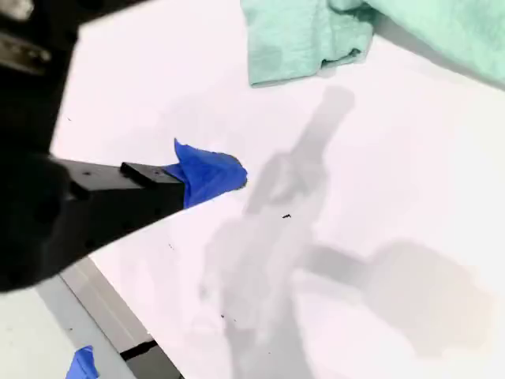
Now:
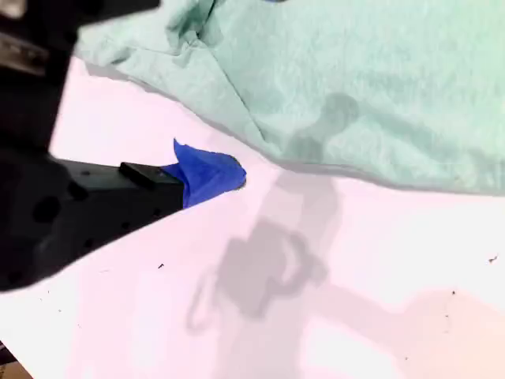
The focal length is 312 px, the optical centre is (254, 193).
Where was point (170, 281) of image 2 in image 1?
[321, 227]
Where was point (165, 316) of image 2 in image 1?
[306, 265]
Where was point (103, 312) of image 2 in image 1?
[208, 237]
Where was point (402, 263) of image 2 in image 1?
out of view
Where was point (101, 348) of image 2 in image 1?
[202, 275]
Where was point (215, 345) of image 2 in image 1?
[384, 318]
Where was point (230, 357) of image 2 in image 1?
[408, 338]
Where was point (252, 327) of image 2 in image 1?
[456, 315]
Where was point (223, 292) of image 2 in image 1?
[414, 262]
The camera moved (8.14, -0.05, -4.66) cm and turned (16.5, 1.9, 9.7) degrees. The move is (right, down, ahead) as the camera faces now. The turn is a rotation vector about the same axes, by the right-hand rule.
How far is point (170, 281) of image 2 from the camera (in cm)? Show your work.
In image 1: (321, 227)
Lens distortion: small
Without the rotation = (321, 227) rotated by (-16.5, -1.9, -9.7) degrees = (328, 310)
Parallax in x = 328 − 170 = 158 px
Pixels from centre = 328 − 254 = 74 px
Depth = (focal length × move right − pixels from centre × move ahead) / parallax = (312 × 8.14 − 74 × (-4.66)) / 158 = (2539.68 − (-344.84)) / 158 = 2884.52 / 158 = 18.3 cm
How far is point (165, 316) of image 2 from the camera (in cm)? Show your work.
In image 1: (306, 265)
Lens distortion: small
Without the rotation = (306, 265) rotated by (-16.5, -1.9, -9.7) degrees = (321, 358)
Parallax in x = 321 − 165 = 156 px
Pixels from centre = 321 − 254 = 67 px
Depth = (focal length × move right − pixels from centre × move ahead) / parallax = (312 × 8.14 − 67 × (-4.66)) / 156 = (2539.68 − (-312.22)) / 156 = 2851.9 / 156 = 18.3 cm
